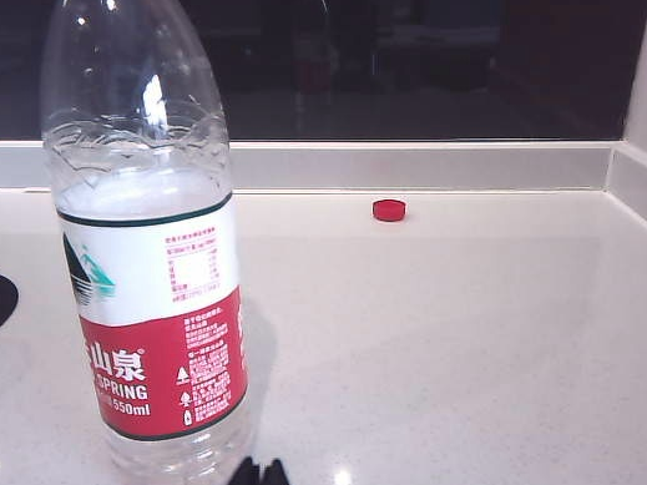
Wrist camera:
Checking: how far is the spot at 345,429 from my camera right now? Tell me briefly. That's 28.3 centimetres.
What is the direct line distance between the spot at 151,360 and the spot at 147,206? Tell me briefly. Looks like 6.0 centimetres.
If I'm looking through this camera, how far away is the spot at 530,340? Tell me briefly. I'd say 35.9 centimetres.
Quick one: depth of the spot at 546,136? Tell me briefly. I'd say 64.4 centimetres.
If I'm looking through this camera, how far away is the spot at 151,360? Tell me briefly. Roughly 21.0 centimetres.
